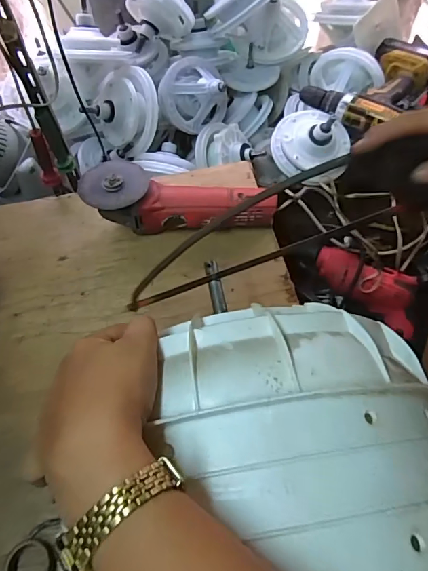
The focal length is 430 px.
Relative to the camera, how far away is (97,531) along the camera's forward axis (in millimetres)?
185

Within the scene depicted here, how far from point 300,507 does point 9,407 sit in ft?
1.430

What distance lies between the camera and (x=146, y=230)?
0.643 meters

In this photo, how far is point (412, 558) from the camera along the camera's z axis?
0.225 meters

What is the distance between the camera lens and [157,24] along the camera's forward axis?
0.799 meters

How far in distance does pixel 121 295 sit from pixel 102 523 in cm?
44.0

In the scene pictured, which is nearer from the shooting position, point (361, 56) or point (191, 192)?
point (191, 192)

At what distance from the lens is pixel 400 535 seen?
229 mm

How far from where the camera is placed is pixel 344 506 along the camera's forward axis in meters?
0.228

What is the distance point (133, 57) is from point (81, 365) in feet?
2.458

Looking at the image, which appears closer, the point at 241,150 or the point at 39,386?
the point at 39,386

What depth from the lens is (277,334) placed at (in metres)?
0.272

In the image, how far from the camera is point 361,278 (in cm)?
78.6

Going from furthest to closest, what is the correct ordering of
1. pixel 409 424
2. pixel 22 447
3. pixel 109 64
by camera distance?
pixel 109 64
pixel 22 447
pixel 409 424

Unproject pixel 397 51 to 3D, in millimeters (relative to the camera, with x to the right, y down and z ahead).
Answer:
(357, -459, 804)

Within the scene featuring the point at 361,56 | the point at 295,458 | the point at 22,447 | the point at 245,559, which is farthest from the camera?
the point at 361,56

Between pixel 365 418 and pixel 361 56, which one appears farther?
pixel 361 56

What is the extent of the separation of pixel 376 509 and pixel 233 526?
7.0 cm

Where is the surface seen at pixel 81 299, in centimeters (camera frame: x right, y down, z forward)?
(-19.1, 1.7, 60.9)

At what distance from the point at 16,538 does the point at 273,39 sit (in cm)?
94.2

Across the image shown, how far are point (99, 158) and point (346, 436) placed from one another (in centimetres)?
70.0

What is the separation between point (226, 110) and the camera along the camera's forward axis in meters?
0.863

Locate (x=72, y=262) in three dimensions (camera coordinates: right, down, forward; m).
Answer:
(-0.216, -0.038, 0.637)
